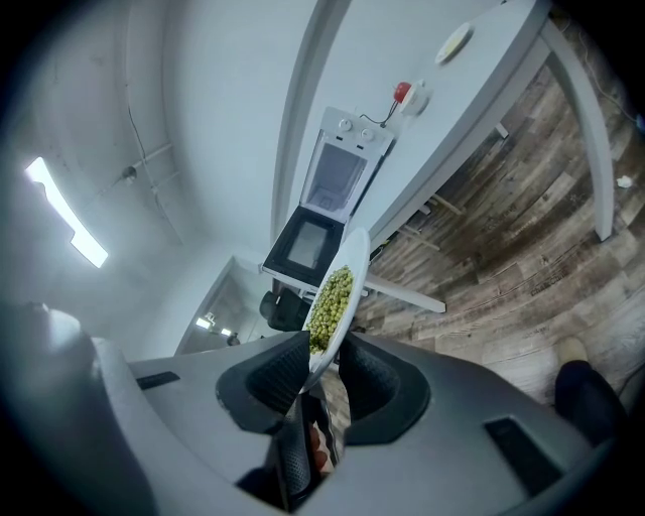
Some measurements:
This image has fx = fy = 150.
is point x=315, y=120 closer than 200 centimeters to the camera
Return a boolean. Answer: true
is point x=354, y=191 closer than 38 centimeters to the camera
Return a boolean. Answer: false
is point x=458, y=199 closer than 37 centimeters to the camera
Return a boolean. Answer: false
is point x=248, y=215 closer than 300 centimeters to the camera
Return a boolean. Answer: true
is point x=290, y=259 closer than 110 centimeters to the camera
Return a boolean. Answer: true
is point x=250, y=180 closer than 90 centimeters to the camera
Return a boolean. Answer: false
